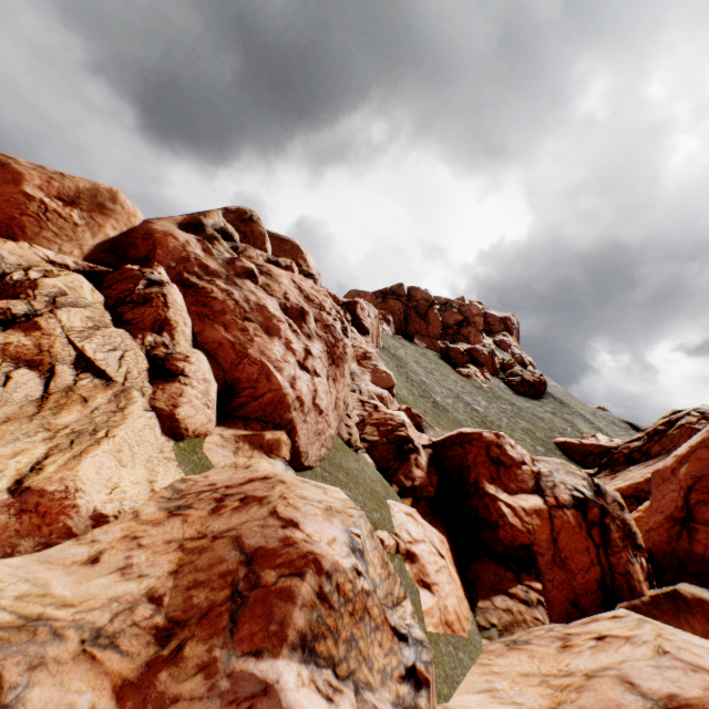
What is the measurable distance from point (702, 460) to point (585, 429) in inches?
1562

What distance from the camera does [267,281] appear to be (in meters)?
12.5

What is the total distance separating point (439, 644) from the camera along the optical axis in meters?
8.08

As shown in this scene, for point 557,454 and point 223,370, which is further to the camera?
point 557,454

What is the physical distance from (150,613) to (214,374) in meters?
6.12

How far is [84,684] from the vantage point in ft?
10.3

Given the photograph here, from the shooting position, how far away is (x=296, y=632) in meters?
3.54

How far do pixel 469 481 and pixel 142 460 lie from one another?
38.4 feet

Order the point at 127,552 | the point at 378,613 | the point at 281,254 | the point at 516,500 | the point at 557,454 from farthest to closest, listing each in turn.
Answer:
1. the point at 557,454
2. the point at 281,254
3. the point at 516,500
4. the point at 127,552
5. the point at 378,613

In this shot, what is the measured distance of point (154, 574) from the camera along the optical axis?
419 cm

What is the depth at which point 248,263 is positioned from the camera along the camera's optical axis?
39.9 feet

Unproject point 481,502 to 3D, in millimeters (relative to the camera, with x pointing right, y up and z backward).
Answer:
(4738, -5524, -13242)

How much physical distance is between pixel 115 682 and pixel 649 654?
31.3 ft

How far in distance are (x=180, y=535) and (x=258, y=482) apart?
1.32m

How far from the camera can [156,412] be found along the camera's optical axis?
7.28m

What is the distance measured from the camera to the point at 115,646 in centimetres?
344

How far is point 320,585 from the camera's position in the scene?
3.96m

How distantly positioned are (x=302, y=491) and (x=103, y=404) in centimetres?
395

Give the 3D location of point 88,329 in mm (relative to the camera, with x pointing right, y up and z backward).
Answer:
(-5417, 507, -7207)

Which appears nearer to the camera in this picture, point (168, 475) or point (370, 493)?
point (168, 475)

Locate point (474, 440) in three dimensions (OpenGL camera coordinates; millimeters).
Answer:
(4988, -3563, -14711)

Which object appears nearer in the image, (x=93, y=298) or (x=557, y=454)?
(x=93, y=298)

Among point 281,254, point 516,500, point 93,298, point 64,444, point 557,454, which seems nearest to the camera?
point 64,444
